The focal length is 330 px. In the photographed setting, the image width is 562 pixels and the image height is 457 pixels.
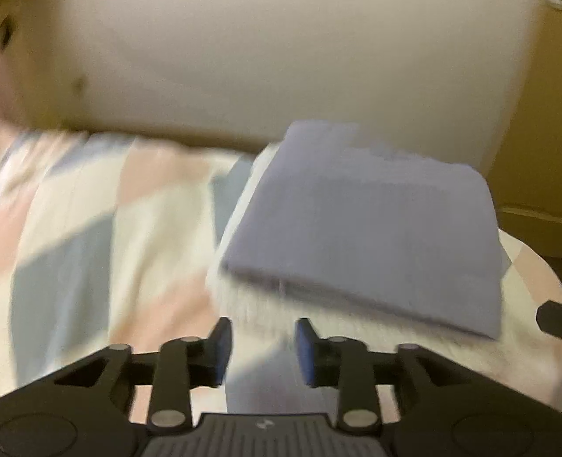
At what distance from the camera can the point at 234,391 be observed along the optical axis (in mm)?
255

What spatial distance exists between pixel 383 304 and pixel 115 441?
0.197 metres

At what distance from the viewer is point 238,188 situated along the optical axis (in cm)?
43.2

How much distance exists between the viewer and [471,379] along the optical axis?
2.74 inches

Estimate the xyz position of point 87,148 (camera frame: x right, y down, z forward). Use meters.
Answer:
(-0.313, -0.136, 0.457)

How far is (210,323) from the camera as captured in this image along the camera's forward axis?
309 millimetres

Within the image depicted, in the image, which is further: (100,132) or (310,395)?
(100,132)

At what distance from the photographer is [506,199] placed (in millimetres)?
936

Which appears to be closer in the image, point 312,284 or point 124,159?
point 312,284

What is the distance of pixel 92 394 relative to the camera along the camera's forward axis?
0.059 meters

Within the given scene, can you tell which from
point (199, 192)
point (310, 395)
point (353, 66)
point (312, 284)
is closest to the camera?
point (312, 284)

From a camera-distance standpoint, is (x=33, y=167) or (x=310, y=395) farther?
(x=33, y=167)

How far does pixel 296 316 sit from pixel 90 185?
12.31 inches

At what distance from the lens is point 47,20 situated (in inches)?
43.47

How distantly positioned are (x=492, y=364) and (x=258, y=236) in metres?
0.246

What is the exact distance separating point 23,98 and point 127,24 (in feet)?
2.389

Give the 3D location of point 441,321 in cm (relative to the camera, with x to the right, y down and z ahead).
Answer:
(11.5, 6.4, 20.7)

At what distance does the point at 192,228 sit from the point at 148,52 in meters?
1.246

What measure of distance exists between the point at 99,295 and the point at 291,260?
0.215m

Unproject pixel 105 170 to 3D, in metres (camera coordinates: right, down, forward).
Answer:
(-0.239, -0.083, 0.400)

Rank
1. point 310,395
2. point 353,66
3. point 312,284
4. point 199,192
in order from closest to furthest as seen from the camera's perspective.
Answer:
point 312,284 → point 310,395 → point 199,192 → point 353,66

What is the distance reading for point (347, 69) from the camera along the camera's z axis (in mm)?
1100

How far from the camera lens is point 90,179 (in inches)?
15.02
